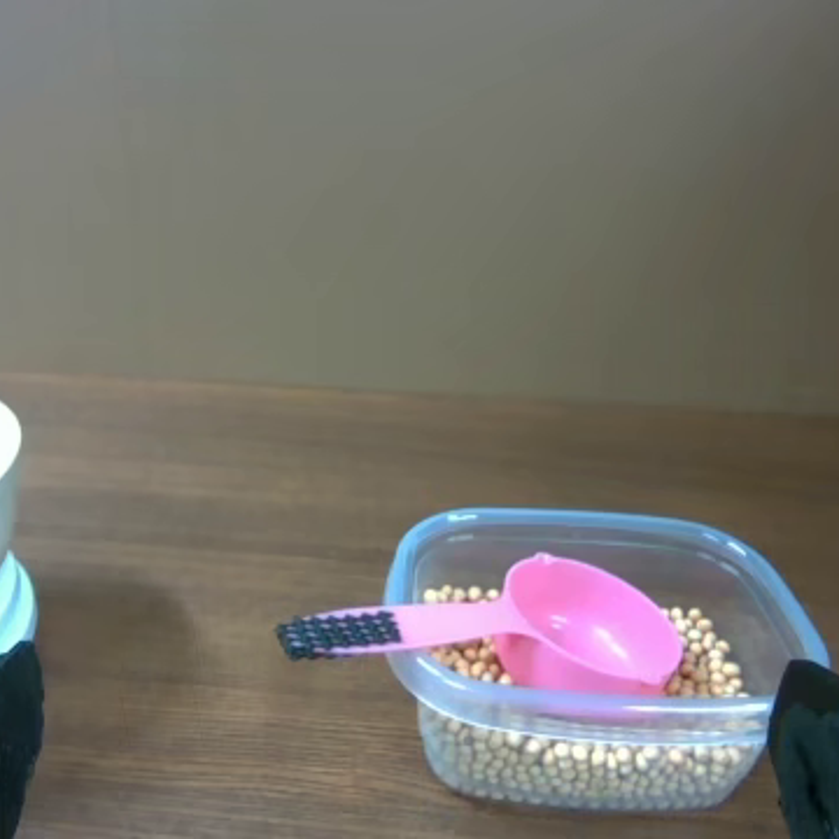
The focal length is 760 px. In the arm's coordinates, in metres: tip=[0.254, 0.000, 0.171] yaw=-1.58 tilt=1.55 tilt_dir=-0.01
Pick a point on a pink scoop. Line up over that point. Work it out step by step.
Pink scoop: pixel (590, 628)
Where the gripper would land: below the image
Error right in the image ~ 0.085 m
Error up in the image ~ 0.188 m
Image right, in the arm's axes = (cos(yaw), sin(yaw)) = (cos(-1.58), sin(-1.58)) = (-0.009, -1.000)
Image up, in the arm's axes = (-sin(yaw), cos(yaw)) = (1.000, -0.009)
Move = error right * image right + error up * image up = 0.085 * (-0.009, -1.000) + 0.188 * (1.000, -0.009) = (0.187, -0.087) m
Target = tip + move = (0.254, 0.000) + (0.187, -0.087) = (0.441, -0.087) m
Distance to move = sqrt(0.187**2 + (-0.087)**2) = 0.206 m
Lined up before moving (within 0.02 m)? 0.206 >= 0.02, so no
